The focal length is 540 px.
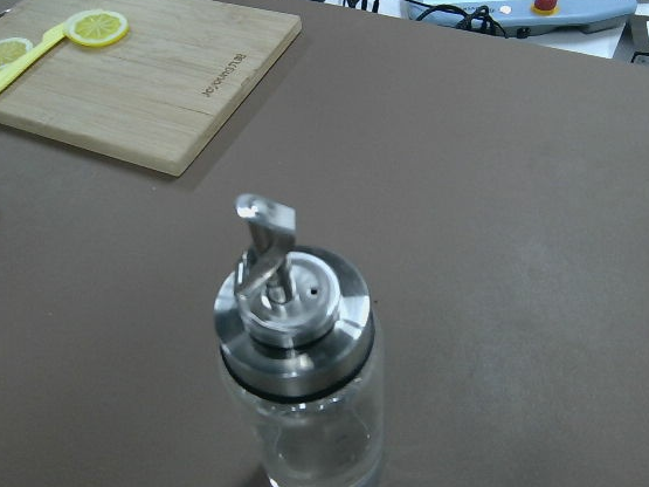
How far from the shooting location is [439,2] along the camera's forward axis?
0.742 meters

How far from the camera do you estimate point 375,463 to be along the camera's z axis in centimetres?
25.0

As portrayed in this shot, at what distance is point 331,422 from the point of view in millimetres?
186

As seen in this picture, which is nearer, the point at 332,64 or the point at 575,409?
the point at 575,409

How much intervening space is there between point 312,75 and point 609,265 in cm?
31.6

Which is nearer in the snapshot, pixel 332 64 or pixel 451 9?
pixel 332 64

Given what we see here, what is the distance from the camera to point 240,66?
517 mm

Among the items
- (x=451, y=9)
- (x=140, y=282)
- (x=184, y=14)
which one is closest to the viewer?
(x=140, y=282)

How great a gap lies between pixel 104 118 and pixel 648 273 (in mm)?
450

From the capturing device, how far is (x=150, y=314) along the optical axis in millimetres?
368

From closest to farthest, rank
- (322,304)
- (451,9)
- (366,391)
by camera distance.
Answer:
1. (322,304)
2. (366,391)
3. (451,9)

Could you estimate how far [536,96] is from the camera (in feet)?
1.602

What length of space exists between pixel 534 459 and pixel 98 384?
26.2 centimetres

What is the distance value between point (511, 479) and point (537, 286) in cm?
13.0

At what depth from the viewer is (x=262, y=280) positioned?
0.517ft

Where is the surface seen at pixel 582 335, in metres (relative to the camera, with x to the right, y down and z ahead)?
(0.163, 0.058, 0.340)

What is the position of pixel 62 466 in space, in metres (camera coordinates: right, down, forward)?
(-0.149, 0.127, 0.308)

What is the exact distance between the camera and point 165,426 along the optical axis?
31.9cm

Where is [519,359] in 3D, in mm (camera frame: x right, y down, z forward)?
(120, 72, 332)

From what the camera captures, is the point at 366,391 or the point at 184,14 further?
the point at 184,14

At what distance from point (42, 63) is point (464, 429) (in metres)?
0.514

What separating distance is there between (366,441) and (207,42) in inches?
17.79

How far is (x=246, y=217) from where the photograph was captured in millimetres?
138
